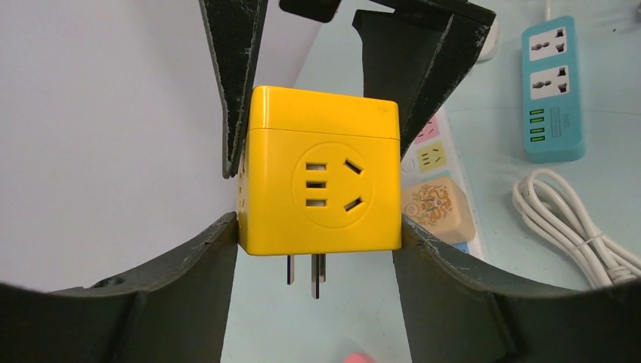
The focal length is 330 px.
> What's nearer the fingertips, the yellow cube at (x=319, y=175) or the beige cube at (x=435, y=200)?
The yellow cube
> Quick one: is the adapter at (x=552, y=120) leftward of the tool tip?
No
> Tell me how much farther the gripper must advance to line up with the adapter at (x=552, y=120).
Around 6.9 inches
